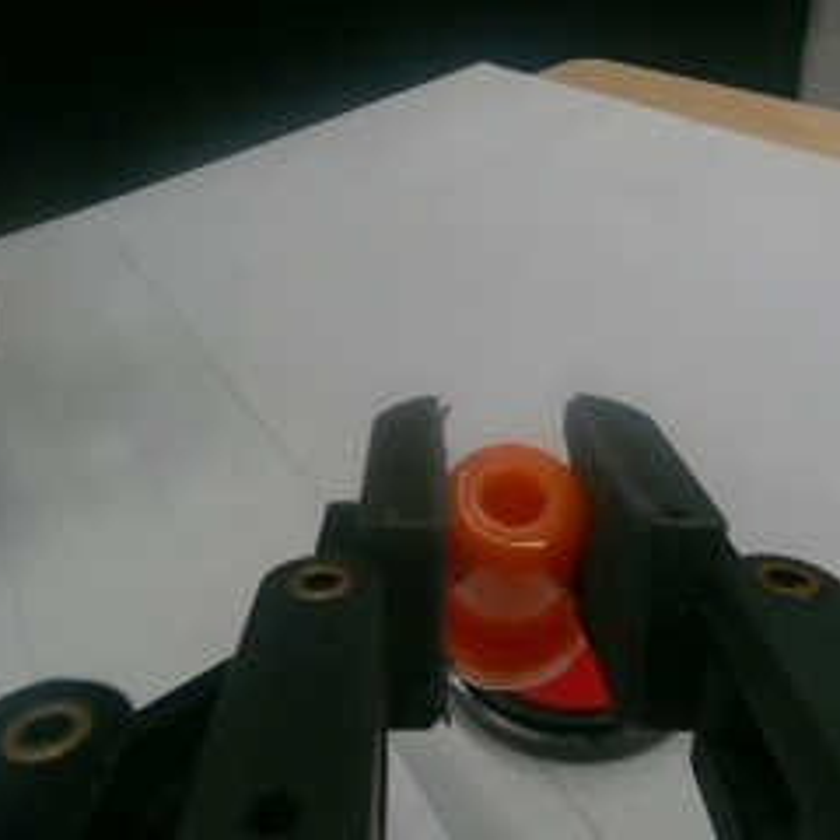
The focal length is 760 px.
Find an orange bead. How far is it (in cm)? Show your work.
Location: (516, 498)
Opposite edges: (513, 688), (519, 447)
Size in the image = √((519 − 513)² + (688 − 447)²) = 241 px
True size ≈ 3.0 cm
Distance = focal length × true size / size in the image = 760 × 3.0 / 241 = 9.5 cm
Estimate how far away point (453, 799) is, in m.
0.162
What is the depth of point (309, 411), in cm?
27.2
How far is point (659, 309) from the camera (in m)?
0.287
